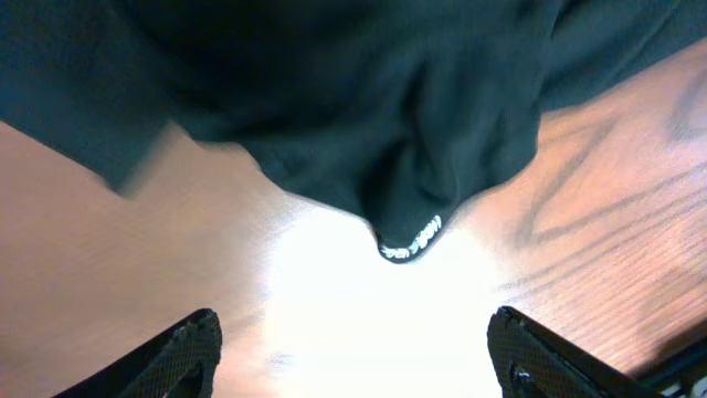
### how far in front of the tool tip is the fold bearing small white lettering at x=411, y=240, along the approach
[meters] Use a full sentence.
The forward offset of the fold bearing small white lettering at x=411, y=240 from the gripper's fingertips along the tool axis is 0.137m.

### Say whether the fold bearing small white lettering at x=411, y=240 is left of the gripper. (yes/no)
no

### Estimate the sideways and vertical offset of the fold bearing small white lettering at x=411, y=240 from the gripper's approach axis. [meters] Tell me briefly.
Go 0.038m to the right and 0.061m down.

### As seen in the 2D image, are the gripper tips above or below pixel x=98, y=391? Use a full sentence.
In the 2D image, the gripper tips are above pixel x=98, y=391.

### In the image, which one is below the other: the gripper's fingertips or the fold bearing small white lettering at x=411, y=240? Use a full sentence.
In the image, the gripper's fingertips are below the fold bearing small white lettering at x=411, y=240.

